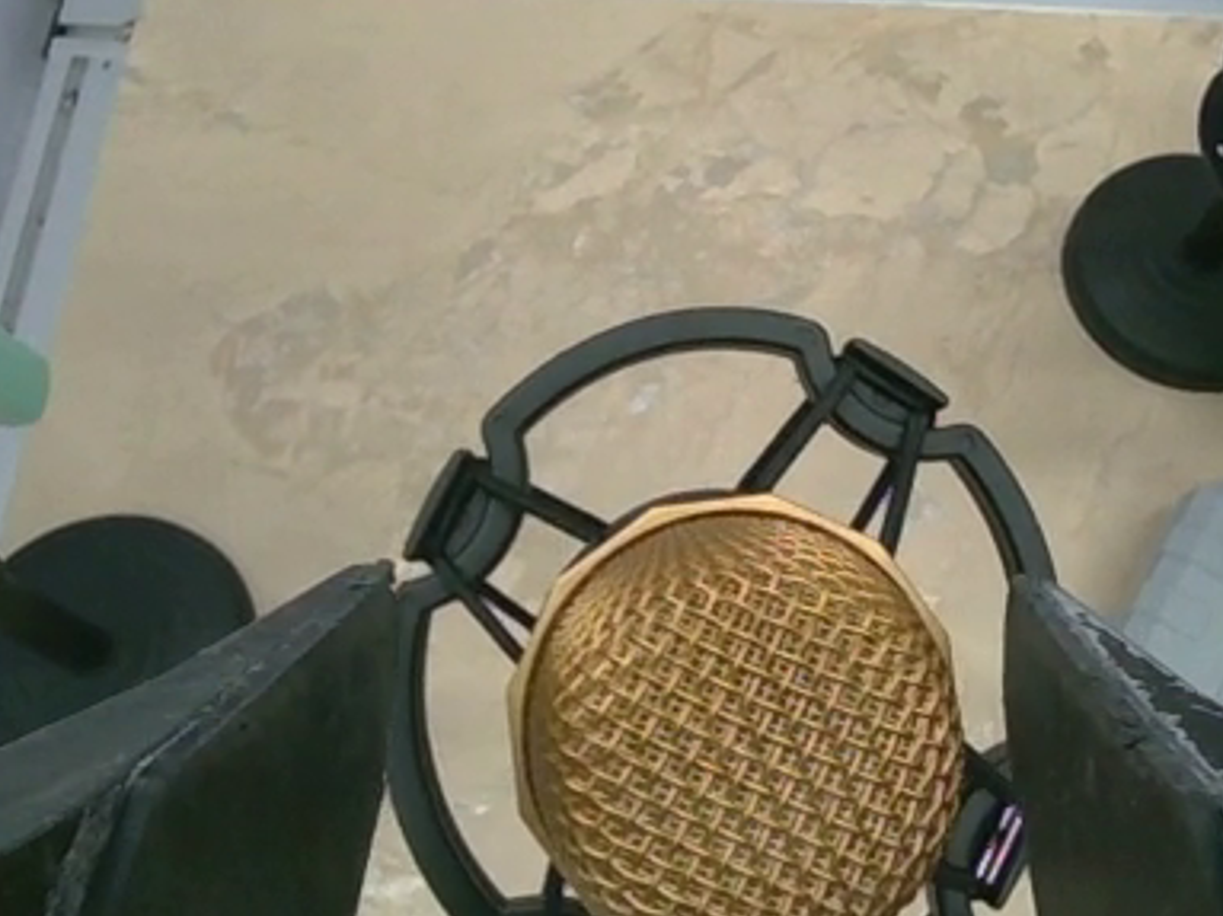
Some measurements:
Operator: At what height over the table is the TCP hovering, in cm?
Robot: 37.1 centimetres
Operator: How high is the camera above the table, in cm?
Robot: 51.7 centimetres
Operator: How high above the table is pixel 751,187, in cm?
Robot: 0.0 centimetres
